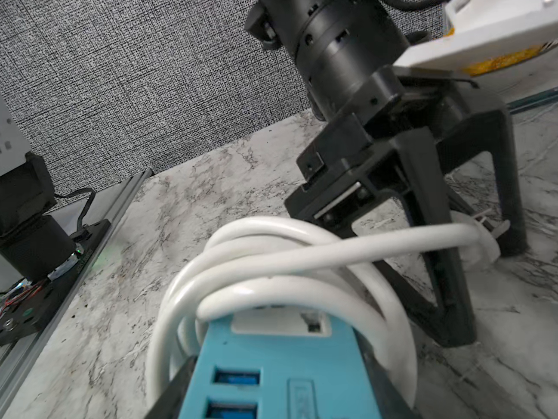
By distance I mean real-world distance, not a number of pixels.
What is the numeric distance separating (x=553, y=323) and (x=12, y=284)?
2.035 ft

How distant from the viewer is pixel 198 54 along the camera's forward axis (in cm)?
61.0

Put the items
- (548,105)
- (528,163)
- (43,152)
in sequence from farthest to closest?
1. (43,152)
2. (548,105)
3. (528,163)

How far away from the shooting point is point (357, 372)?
0.077 m

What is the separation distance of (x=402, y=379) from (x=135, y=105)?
2.306 ft

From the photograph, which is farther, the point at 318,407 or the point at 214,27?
the point at 214,27

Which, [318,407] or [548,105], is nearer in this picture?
[318,407]

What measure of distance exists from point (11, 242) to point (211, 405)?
1.335 feet

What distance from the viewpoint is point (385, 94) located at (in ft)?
0.353

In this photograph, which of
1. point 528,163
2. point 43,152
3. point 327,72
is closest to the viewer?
point 327,72

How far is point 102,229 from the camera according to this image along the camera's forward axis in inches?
18.48

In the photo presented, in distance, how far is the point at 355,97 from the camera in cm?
11.7

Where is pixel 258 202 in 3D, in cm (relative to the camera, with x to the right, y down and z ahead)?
(-2.7, -0.9, 37.4)

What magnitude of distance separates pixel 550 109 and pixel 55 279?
2.003 ft

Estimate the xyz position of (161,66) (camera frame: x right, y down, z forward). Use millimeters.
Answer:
(-247, -281, 612)

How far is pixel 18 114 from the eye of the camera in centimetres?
62.0

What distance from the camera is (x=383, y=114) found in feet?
0.379

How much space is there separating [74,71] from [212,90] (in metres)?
0.280

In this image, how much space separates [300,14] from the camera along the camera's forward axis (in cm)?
14.9

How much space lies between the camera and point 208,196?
0.448 meters

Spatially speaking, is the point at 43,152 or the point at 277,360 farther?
the point at 43,152

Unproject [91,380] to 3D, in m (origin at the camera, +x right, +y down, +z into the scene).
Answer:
(-0.146, 0.124, 0.226)

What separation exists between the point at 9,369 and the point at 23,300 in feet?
0.335
